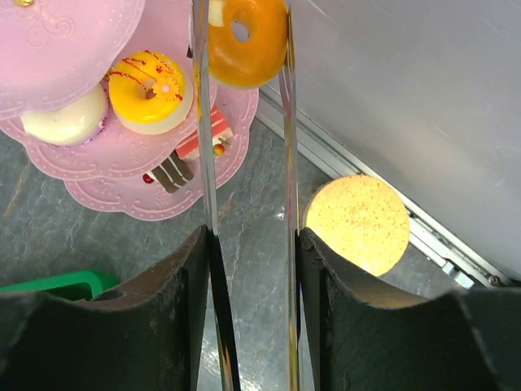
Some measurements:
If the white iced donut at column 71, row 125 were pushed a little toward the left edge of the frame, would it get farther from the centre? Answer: yes
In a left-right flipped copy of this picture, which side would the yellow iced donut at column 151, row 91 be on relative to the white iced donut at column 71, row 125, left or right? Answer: left
